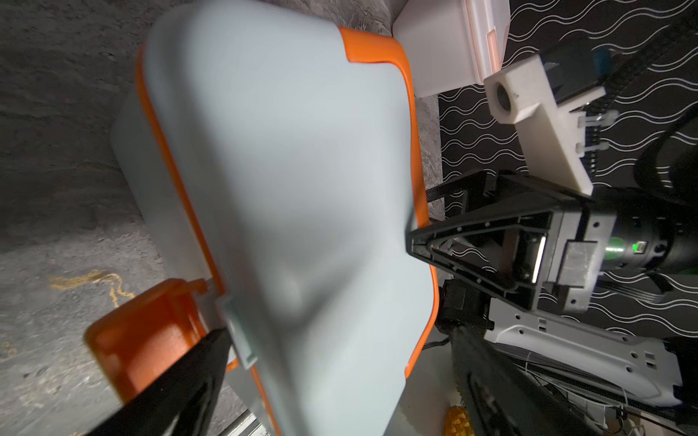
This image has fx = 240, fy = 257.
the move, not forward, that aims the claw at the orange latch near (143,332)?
left by 2.7 in, up by 0.5 in

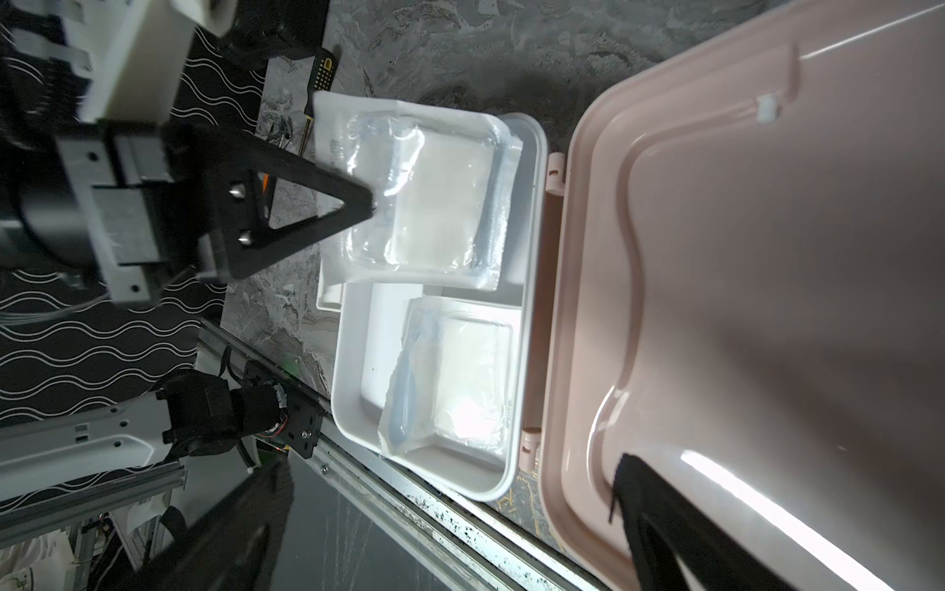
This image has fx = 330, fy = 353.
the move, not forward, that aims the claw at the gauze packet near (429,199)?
left by 0.7 in, up by 1.8 in

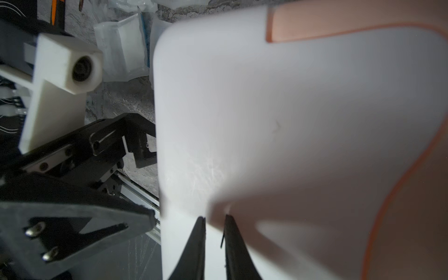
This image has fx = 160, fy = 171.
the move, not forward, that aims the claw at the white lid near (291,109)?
right by 1.3 in, up by 2.6 in

